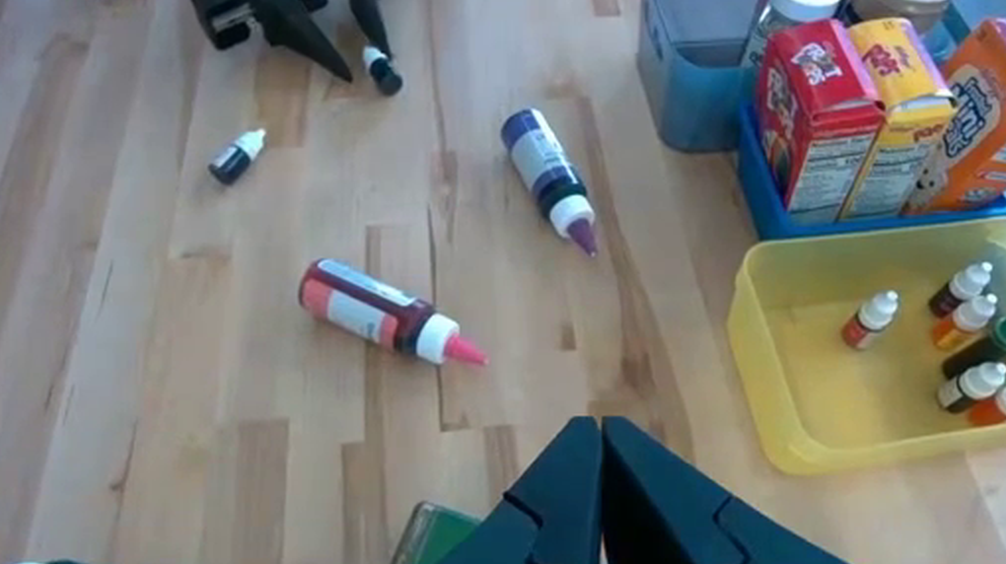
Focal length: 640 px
**From this camera angle, which side of the small bottle at <393, 318> should you search to find the white-capped bottle at <981, 381>: right or left?
A) left
B) right**
B)

**If a spotlight sweeping sideways lit the tiny dark bottle at <231, 164> first and then the small bottle at <393, 318>, which way was it moving, left or right?
A) left
B) right**
B)

